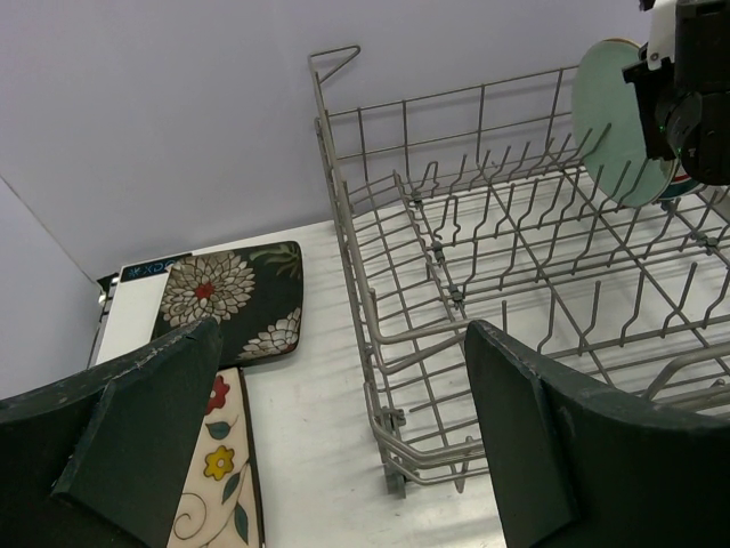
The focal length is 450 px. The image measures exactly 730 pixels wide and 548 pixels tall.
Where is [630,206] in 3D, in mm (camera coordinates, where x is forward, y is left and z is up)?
(553, -341, 90)

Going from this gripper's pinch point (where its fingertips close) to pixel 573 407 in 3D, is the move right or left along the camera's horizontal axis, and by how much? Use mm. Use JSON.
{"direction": "right", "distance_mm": 42}

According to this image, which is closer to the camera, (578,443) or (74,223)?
(578,443)

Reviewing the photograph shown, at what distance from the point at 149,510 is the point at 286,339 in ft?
1.436

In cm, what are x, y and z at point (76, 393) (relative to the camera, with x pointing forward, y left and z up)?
(8.2, 5.2, -2.1)

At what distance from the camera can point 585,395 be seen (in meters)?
0.081

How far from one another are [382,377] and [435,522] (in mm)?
152

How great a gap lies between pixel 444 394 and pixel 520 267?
0.665ft

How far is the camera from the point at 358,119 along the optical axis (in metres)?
0.599

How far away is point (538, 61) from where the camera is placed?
58.6cm

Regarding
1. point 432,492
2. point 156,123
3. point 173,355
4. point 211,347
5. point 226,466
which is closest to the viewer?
point 173,355

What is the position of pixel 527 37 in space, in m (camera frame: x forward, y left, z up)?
(0.562, -0.217, 0.305)

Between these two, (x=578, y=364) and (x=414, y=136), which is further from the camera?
(x=414, y=136)

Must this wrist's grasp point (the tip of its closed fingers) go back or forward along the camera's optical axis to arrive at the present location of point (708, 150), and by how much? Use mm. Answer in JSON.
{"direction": "forward", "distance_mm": 151}

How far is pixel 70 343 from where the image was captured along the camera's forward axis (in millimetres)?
602

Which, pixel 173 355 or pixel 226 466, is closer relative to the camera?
pixel 173 355

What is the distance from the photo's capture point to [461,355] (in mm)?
494

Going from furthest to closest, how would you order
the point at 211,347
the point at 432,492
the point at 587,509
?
the point at 432,492 > the point at 211,347 > the point at 587,509

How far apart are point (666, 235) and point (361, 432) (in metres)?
0.451

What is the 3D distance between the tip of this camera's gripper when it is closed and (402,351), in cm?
37.3

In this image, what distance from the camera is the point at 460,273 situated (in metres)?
0.571

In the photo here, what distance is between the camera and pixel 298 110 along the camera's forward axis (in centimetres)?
57.6

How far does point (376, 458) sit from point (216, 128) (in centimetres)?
44.0

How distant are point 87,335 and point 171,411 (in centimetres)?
63.4

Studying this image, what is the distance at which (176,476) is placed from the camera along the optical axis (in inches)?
4.57

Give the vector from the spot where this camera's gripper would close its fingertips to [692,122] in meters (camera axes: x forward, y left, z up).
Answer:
(0.152, -0.234, 0.122)

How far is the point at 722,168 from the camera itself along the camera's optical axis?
30.3 cm
